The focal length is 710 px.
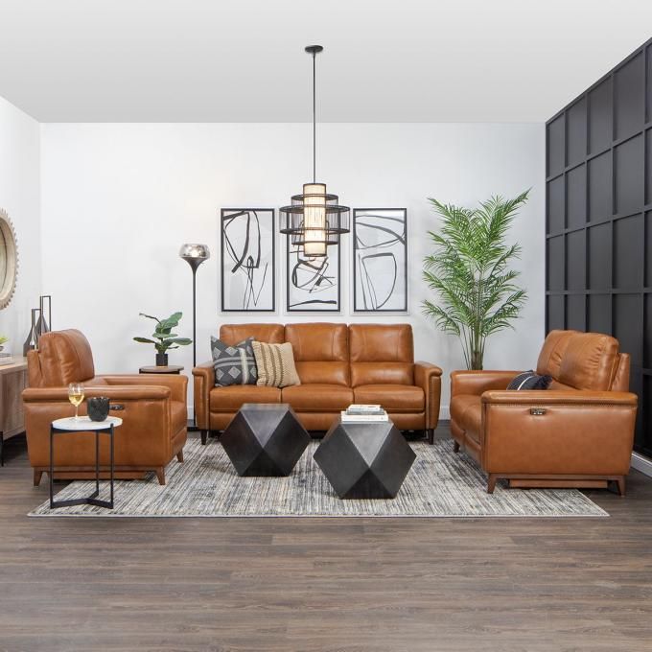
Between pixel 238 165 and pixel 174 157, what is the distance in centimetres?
62

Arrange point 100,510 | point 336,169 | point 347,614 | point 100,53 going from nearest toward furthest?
point 347,614, point 100,510, point 100,53, point 336,169

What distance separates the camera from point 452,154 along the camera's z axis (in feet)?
22.9

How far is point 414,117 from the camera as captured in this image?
265 inches

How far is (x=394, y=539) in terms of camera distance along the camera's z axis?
3508 millimetres

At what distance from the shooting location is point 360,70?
5.35 meters

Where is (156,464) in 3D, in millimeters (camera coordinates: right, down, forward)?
(-1048, 858, 4426)

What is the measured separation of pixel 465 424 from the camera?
16.1 ft

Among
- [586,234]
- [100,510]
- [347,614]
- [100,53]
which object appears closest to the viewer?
[347,614]

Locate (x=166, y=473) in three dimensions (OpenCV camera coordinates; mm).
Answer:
(-1070, 986, 4789)

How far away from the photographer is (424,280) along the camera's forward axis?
275 inches

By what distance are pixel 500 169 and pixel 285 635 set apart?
18.1ft

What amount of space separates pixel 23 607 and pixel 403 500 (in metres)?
2.16

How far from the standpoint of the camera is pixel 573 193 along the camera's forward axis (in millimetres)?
6215

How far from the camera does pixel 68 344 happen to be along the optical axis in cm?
482

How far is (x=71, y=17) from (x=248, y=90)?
1812mm

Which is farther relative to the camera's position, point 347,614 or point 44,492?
point 44,492

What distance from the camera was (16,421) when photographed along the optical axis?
535cm

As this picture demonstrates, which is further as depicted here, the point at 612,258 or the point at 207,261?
the point at 207,261

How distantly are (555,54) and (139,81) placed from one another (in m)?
3.15

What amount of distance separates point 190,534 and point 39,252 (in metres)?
4.33

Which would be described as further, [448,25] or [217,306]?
[217,306]

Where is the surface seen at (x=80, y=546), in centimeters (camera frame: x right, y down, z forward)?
(-117, 105, 340)
